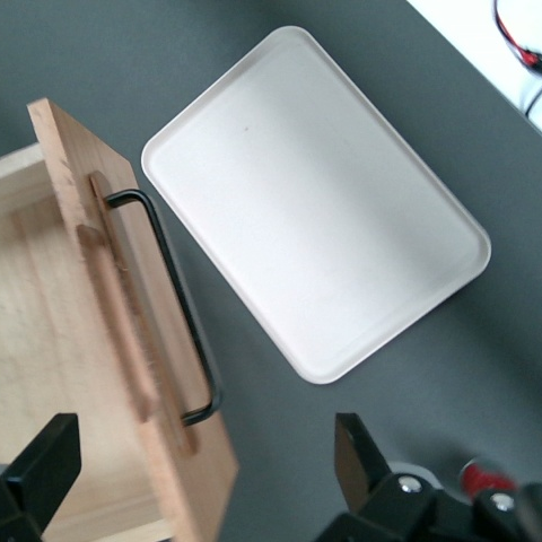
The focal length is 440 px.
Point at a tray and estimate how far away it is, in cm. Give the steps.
Pixel: (339, 237)
Edges: (206, 89), (410, 324)
Apparent span = sqrt((410 - 206)^2 + (324 - 89)^2) = 311 px
Actual span ≈ 39.0 cm
Distance from the camera = focal length * actual span / apparent span = 440 * 39.0 / 311 = 55.2 cm
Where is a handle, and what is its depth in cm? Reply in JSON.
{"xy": [120, 198], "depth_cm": 29.7}
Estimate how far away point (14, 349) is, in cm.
39.1
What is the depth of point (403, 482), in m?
0.095
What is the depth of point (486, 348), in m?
0.510
